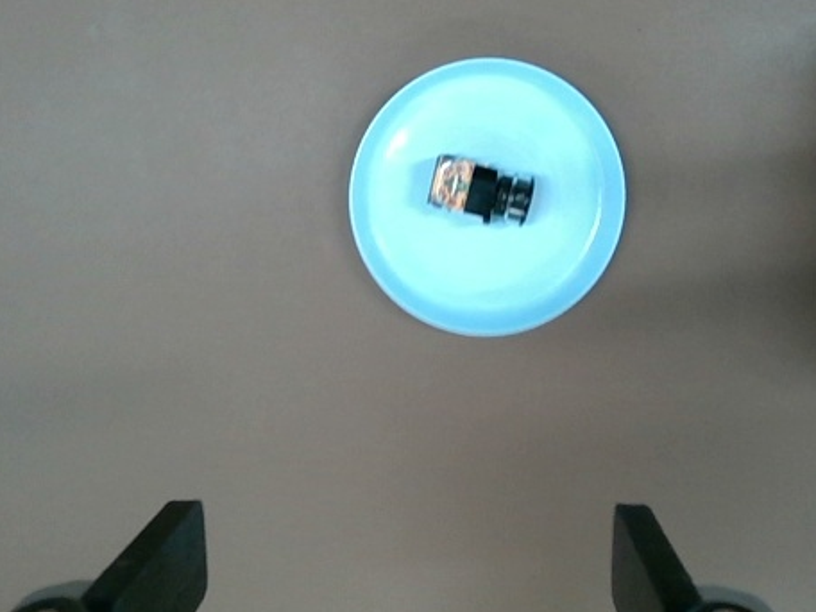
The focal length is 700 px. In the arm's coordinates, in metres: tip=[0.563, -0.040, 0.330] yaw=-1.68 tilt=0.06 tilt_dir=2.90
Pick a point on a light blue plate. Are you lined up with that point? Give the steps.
Light blue plate: pixel (469, 276)
Spot straight below the gripper: (442, 297)
Error right in the picture ≈ 0.019 m
Error up in the picture ≈ 0.014 m
Picture right, in the arm's axes = (cos(yaw), sin(yaw)) = (cos(-1.68), sin(-1.68)) = (-0.109, -0.994)
Picture up, in the arm's axes = (-sin(yaw), cos(yaw)) = (0.994, -0.109)
Move = error right * picture right + error up * picture up = 0.019 * (-0.109, -0.994) + 0.014 * (0.994, -0.109) = (0.012, -0.020) m
Target = tip + move = (0.563, -0.040) + (0.012, -0.020) = (0.575, -0.060) m
Distance to move = sqrt(0.012^2 + (-0.020)^2) = 0.023 m
Lined up (within 0.02 m)? 0.023 >= 0.02, so no
